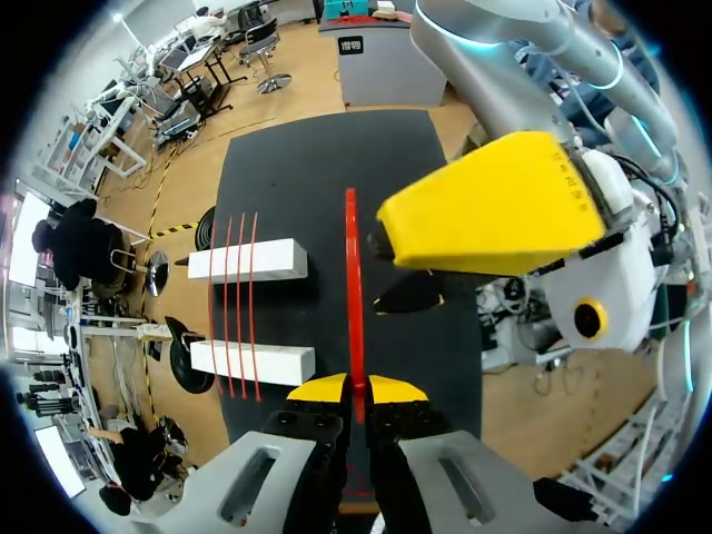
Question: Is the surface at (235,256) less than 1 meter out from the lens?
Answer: Yes

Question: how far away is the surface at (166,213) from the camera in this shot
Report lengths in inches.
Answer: The z-distance from the camera to the surface at (166,213) is 59.4 inches.

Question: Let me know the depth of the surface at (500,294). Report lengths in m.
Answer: The surface at (500,294) is at a depth of 1.122 meters.

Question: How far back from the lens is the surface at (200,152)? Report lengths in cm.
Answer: Along the camera's viewing axis, the surface at (200,152) is 159.6 centimeters out.

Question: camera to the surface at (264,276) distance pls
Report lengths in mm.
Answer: In this image, the depth of the surface at (264,276) is roughly 489 millimeters.

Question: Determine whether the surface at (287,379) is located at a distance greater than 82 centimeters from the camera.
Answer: No

